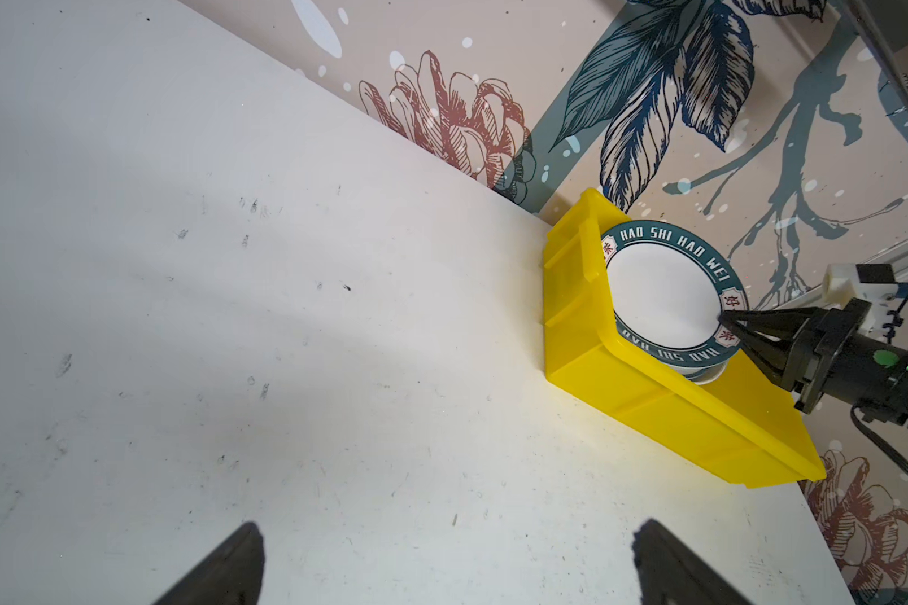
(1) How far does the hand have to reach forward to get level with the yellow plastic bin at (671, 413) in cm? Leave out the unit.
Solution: 25.8
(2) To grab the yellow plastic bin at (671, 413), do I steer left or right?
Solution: right
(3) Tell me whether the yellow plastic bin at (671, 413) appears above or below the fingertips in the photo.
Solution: above
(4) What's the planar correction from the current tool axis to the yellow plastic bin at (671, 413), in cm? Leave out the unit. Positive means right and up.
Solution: [24.2, -17.6]
